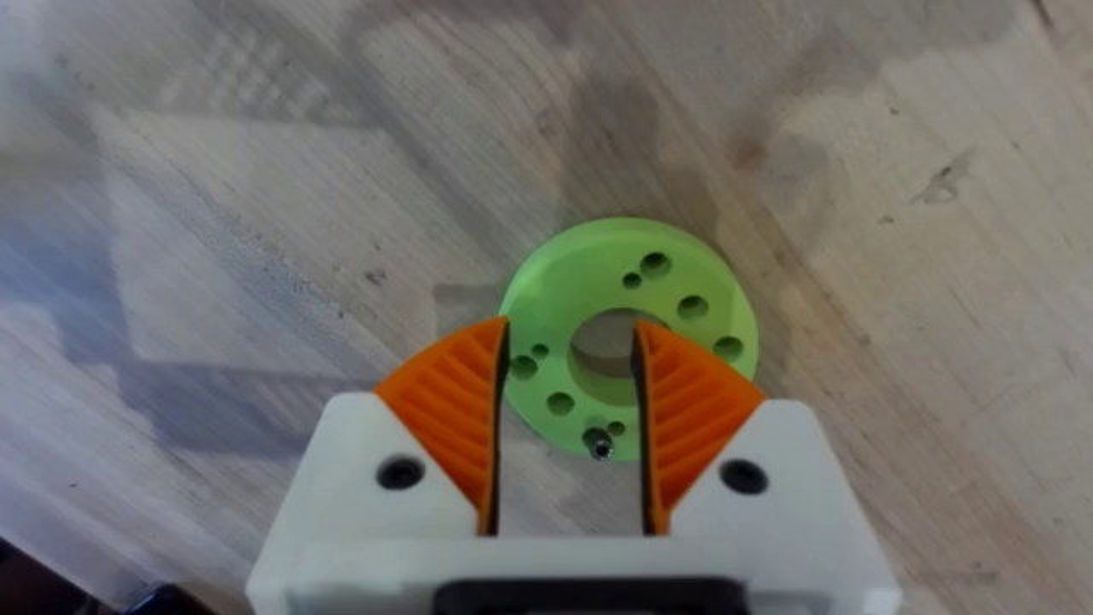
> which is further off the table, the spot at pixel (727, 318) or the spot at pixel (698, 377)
spot at pixel (698, 377)
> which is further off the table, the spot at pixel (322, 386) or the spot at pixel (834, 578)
spot at pixel (834, 578)
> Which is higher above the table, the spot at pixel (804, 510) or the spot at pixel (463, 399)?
spot at pixel (804, 510)
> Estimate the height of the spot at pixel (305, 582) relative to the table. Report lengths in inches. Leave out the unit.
5.8
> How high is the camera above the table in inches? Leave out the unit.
7.8
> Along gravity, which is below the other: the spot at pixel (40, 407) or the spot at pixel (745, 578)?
spot at pixel (40, 407)
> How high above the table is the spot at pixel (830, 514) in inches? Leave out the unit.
5.2
